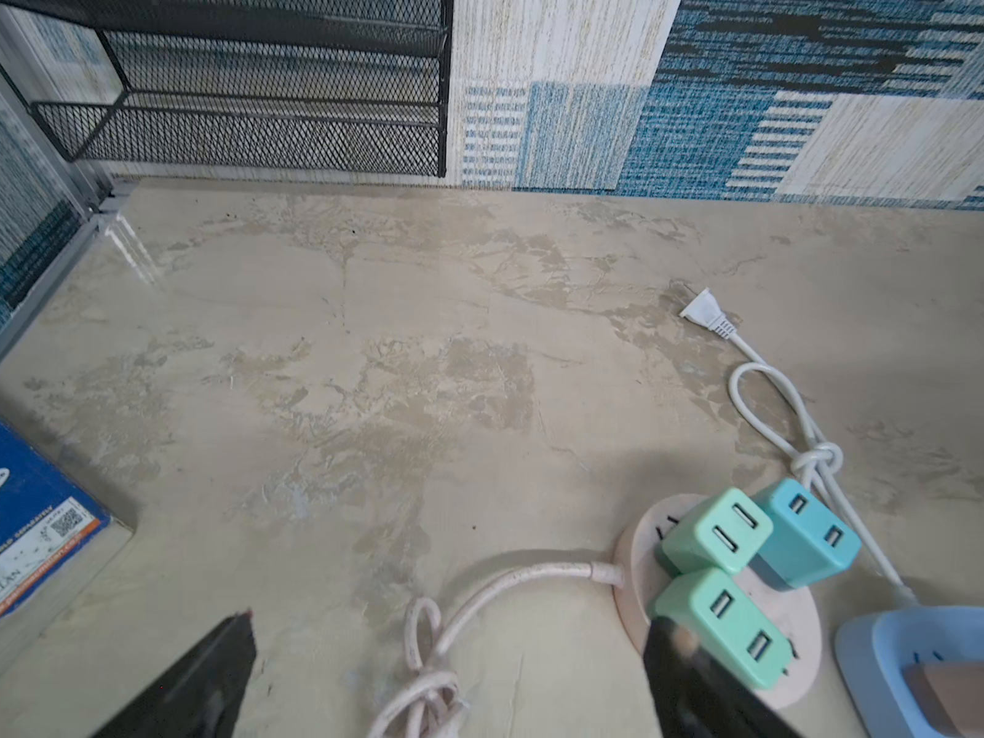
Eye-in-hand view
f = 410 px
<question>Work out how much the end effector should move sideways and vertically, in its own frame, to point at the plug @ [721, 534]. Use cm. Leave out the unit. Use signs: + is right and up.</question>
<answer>[13.5, -7.6]</answer>
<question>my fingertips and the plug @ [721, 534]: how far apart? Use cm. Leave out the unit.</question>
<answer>17.5</answer>
